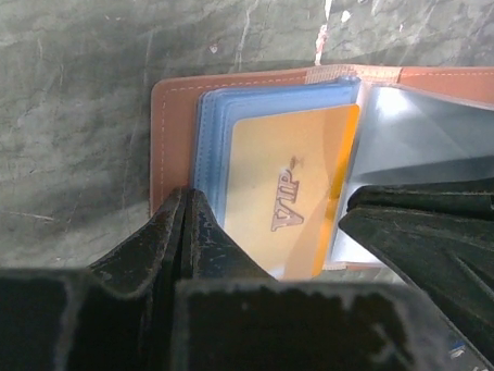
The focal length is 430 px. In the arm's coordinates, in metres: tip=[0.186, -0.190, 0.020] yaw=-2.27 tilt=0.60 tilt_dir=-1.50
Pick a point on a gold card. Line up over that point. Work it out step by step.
Gold card: at (288, 161)
Going straight down, the gripper lands at: (193, 181)
Gap right in the image ≈ 0.031 m
Gap up in the image ≈ 0.009 m
Image right, in the arm's axes = (cos(yaw), sin(yaw)) = (cos(-2.27), sin(-2.27)) = (-0.644, -0.765)
Image up, in the arm's axes = (-sin(yaw), cos(yaw)) = (0.765, -0.644)
Move = gap right × image right + gap up × image up = 0.031 × (-0.644, -0.765) + 0.009 × (0.765, -0.644) = (-0.013, -0.030) m
Goal = tip + move = (0.186, -0.190) + (-0.013, -0.030) = (0.173, -0.220) m
Length of the move = √((-0.013)² + (-0.030)²) = 0.033 m
Lined up before moving (within 0.02 m)? 0.033 ≥ 0.02, so no
